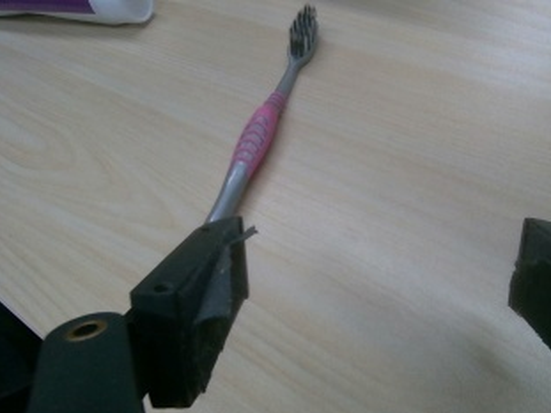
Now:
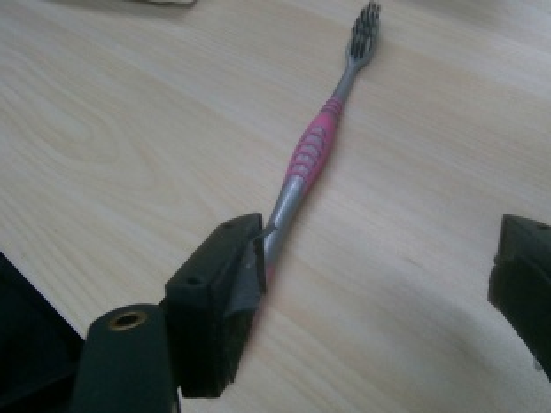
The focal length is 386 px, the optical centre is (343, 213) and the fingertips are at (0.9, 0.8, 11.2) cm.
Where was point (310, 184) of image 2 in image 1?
[254, 169]
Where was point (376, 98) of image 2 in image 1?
[318, 91]
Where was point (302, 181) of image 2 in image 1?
[245, 166]
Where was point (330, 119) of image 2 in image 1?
[272, 110]
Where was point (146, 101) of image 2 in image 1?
[101, 112]
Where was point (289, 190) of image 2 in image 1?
[232, 175]
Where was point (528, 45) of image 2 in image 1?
[473, 40]
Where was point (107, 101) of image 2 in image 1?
[63, 115]
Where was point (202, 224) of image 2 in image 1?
[156, 216]
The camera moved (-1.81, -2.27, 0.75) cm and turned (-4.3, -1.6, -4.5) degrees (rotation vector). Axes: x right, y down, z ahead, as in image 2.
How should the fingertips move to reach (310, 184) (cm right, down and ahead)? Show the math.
In image 1: (254, 169)
Lens distortion: small
Corrected for the turn = (254, 169) rotated by (4.3, 1.6, 4.5) degrees = (269, 133)
Parallax in y = 133 − 184 = -51 px
Pixels from centre = 133 − 213 = -80 px
Depth = (focal length × move down − pixels from centre × move ahead) ÷ parallax = (386 × (-2.27) − (-80) × 0.75) ÷ (-51) = (-876.22 − (-60)) ÷ (-51) = -816.22 ÷ (-51) = 16.0 cm
Right of the camera = (x − centre x) × depth ÷ focal length = (310 − 343) × 16.0 ÷ 386 = -1.4 cm
Down from the camera = (y − centre y) × depth ÷ focal length = (184 − 213) × 16.0 ÷ 386 = -1.2 cm
From the fingertips = (right, down, depth) − fingertips = (-1.4, -1.2, 16.0) − (0.9, 0.8, 11.2) = (-2.3, -2.0, 4.8) cm
Between the fingers? no
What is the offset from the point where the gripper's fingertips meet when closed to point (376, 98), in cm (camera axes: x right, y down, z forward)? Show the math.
In image 1: (318, 91)
Lens distortion: small
Corrected for the turn = (318, 91) rotated by (4.3, 1.6, 4.5) degrees = (339, 57)
Parallax in y = 57 − 98 = -41 px
Pixels from centre = 57 − 213 = -156 px
Depth = (focal length × move down − pixels from centre × move ahead) ÷ parallax = (386 × (-2.27) − (-156) × 0.75) ÷ (-41) = (-876.22 − (-117)) ÷ (-41) = -759.22 ÷ (-41) = 18.5 cm
Right of the camera = (x − centre x) × depth ÷ focal length = (376 − 343) × 18.5 ÷ 386 = 1.6 cm
Down from the camera = (y − centre y) × depth ÷ focal length = (98 − 213) × 18.5 ÷ 386 = -5.5 cm
From the fingertips = (right, down, depth) − fingertips = (1.6, -5.5, 18.5) − (0.9, 0.8, 11.2) = (0.7, -6.3, 7.3) cm
Between the fingers? no
